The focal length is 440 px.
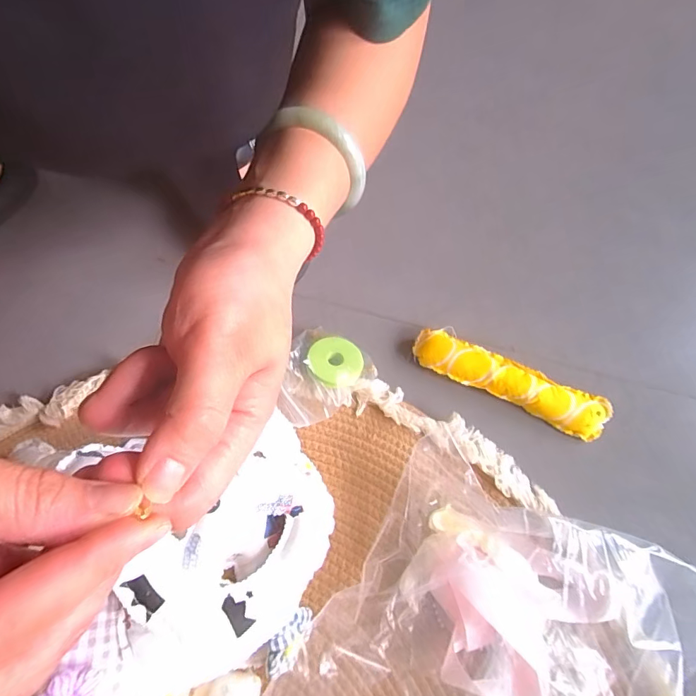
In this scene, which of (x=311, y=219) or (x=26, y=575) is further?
(x=311, y=219)

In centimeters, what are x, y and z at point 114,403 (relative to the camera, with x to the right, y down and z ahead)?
(-9.0, 2.1, 17.1)

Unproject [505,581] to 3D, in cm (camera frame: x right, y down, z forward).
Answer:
(13.3, 19.7, 37.6)

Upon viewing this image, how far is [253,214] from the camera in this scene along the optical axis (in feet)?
0.684

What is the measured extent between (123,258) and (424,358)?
1.204 feet

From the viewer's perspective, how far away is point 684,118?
777 mm

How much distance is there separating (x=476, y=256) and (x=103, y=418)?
1.588 ft

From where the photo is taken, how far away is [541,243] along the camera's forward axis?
578 mm

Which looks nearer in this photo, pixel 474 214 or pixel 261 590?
pixel 261 590

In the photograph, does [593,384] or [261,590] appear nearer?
[261,590]

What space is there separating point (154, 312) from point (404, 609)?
0.396 metres

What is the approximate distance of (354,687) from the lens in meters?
0.375

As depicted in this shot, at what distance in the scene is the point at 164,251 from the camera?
52.7 cm

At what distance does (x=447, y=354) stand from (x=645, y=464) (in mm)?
228

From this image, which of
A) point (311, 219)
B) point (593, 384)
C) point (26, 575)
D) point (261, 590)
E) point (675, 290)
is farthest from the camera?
point (675, 290)

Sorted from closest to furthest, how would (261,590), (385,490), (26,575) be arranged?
1. (26,575)
2. (261,590)
3. (385,490)

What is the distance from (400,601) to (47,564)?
1.116 ft

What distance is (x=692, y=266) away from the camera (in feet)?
1.728

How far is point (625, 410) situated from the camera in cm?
46.2

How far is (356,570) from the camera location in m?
0.404

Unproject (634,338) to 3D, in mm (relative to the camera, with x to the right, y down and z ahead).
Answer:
(322, -11, 500)

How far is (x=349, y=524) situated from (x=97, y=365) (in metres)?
0.315

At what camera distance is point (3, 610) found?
0.105 meters
